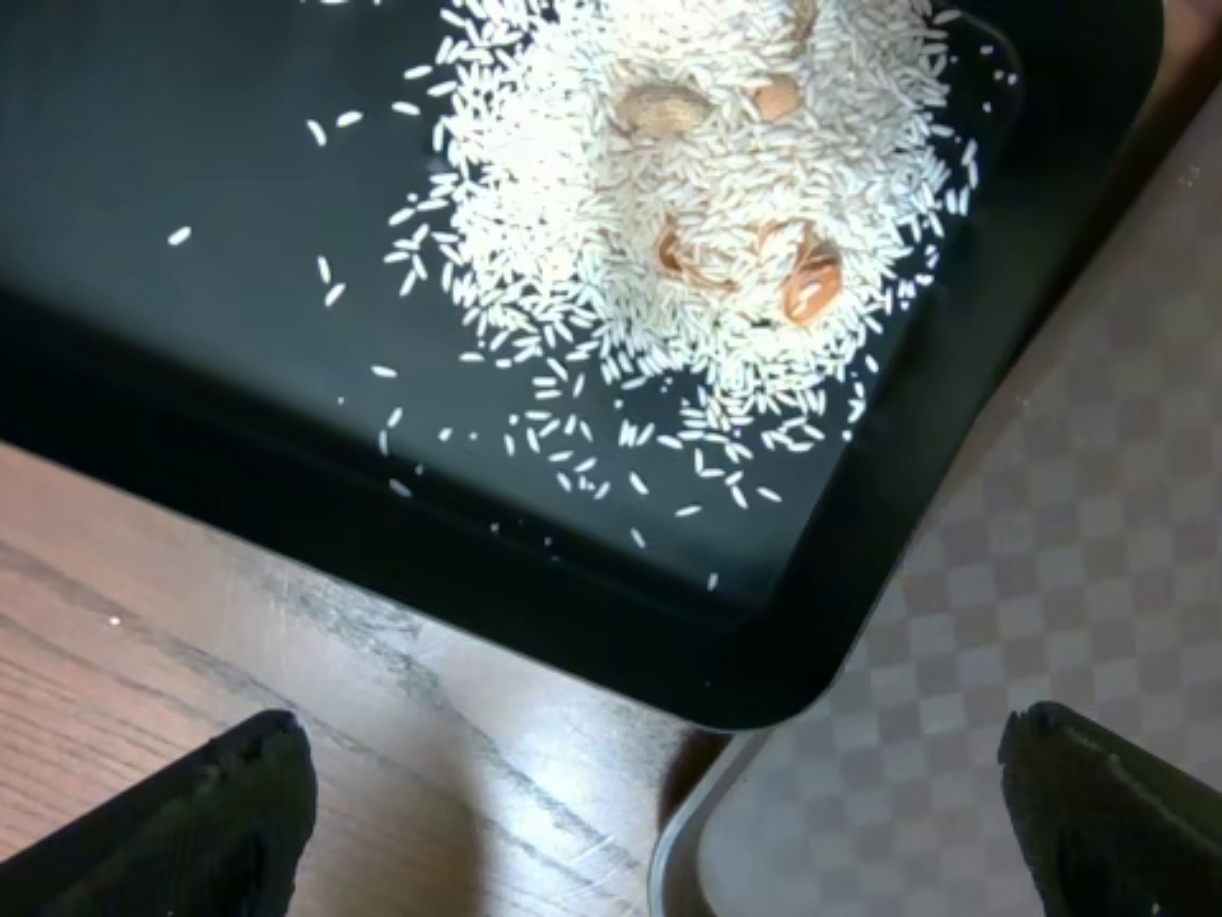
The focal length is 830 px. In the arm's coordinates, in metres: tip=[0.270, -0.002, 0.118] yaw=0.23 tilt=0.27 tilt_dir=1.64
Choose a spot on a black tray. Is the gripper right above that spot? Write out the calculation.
Black tray: pixel (82, 126)
Where the gripper would land: (629, 497)
Offset right in the image: about -0.131 m
Offset up in the image: about 0.091 m
Image right, in the arm's axes = (cos(yaw), sin(yaw)) = (cos(0.23), sin(0.23)) = (0.974, 0.228)
Image up, in the arm's axes = (-sin(yaw), cos(yaw)) = (-0.228, 0.974)
Move = offset right * image right + offset up * image up = -0.131 * (0.974, 0.228) + 0.091 * (-0.228, 0.974) = (-0.148, 0.059) m
Goal = tip + move = (0.270, -0.002) + (-0.148, 0.059) = (0.122, 0.057) m
Distance to move = sqrt((-0.148)^2 + 0.059^2) = 0.159 m
Lined up (within 0.02 m)? 0.159 >= 0.02, so no
